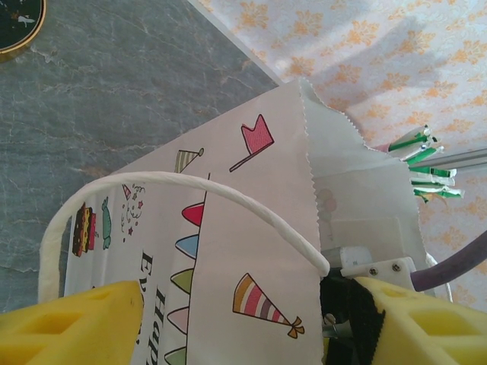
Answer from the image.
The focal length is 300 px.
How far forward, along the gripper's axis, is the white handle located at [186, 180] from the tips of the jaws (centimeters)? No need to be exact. 4
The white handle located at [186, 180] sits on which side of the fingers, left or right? left
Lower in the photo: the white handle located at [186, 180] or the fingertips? the fingertips
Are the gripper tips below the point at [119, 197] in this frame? yes
